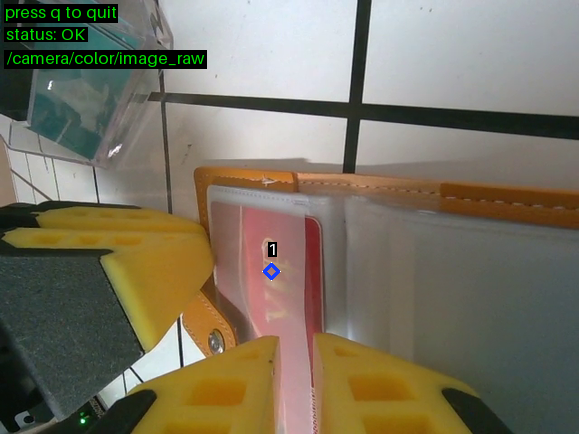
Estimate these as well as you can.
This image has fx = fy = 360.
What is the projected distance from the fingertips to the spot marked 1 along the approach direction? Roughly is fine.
26 millimetres

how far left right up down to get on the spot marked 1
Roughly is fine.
left: 8 millimetres, up: 8 millimetres

